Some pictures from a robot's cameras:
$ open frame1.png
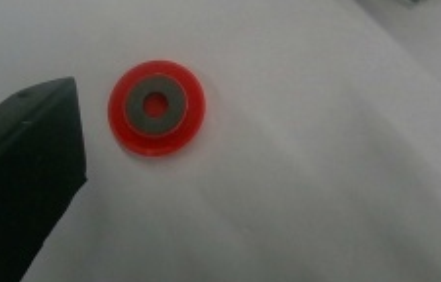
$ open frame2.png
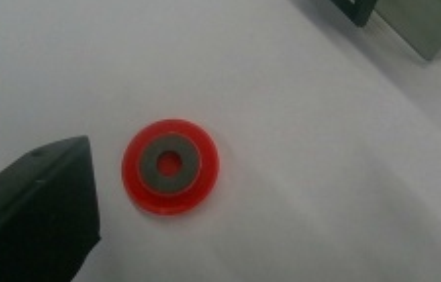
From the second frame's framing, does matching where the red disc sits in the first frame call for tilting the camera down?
yes
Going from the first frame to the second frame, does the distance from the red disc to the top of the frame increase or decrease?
increase
